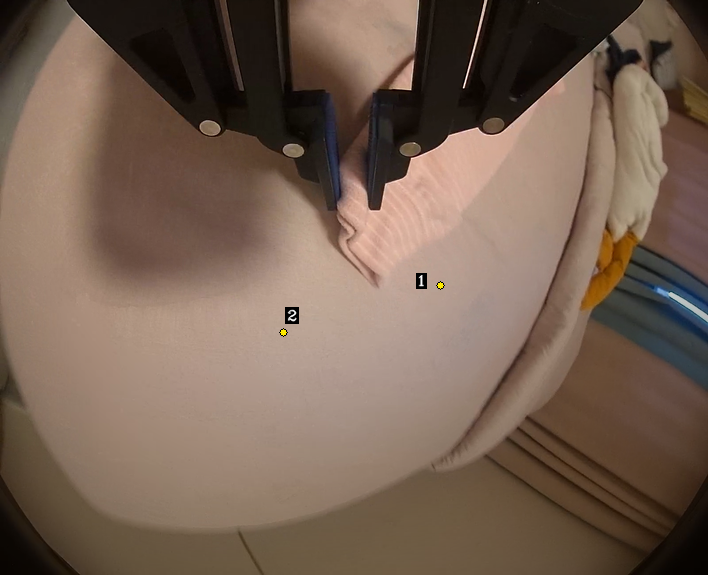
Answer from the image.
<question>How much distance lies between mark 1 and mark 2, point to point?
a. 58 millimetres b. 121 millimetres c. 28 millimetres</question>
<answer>b</answer>
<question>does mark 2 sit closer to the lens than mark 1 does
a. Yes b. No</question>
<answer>a</answer>
